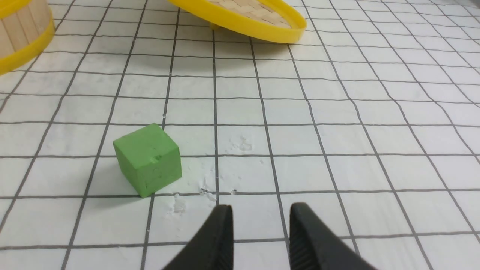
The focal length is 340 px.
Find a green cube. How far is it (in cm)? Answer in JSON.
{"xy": [147, 152], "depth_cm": 23.7}
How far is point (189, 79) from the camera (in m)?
0.366
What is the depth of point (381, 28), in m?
0.496
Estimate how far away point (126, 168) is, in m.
0.245
